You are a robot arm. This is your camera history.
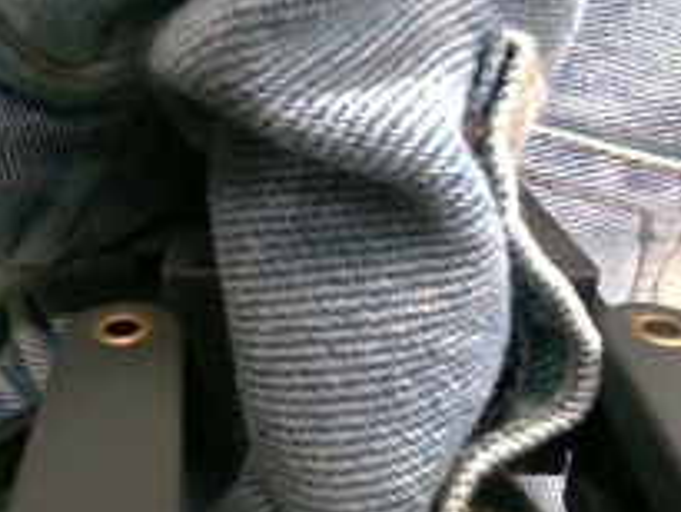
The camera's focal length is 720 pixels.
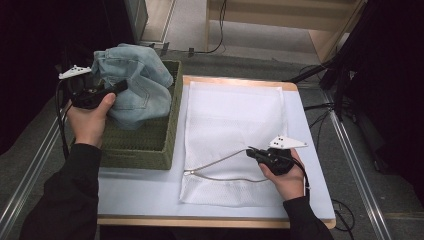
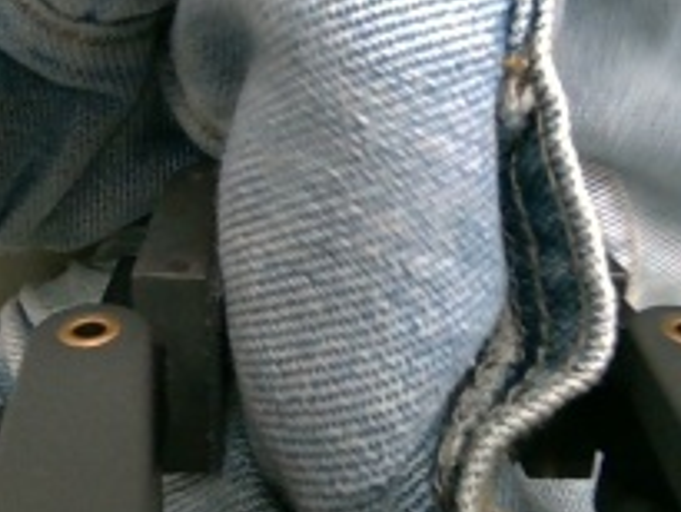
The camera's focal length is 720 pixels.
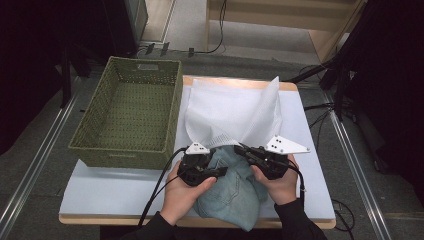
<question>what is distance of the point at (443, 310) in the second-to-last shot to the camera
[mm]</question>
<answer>It's about 68 millimetres away.</answer>
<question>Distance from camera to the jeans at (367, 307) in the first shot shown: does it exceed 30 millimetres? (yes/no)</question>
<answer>Yes</answer>
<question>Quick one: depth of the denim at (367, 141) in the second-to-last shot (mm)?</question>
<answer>65 millimetres.</answer>
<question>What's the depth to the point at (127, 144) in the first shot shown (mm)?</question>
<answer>Maybe 91 millimetres.</answer>
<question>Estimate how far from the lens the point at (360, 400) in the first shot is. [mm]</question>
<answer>Close to 67 millimetres.</answer>
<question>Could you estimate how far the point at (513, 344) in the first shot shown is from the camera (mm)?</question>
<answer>78 millimetres, roughly.</answer>
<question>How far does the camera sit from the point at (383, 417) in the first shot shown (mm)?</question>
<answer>68 millimetres or so.</answer>
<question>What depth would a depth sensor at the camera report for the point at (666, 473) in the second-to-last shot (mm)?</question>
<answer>Depth: 70 millimetres.</answer>
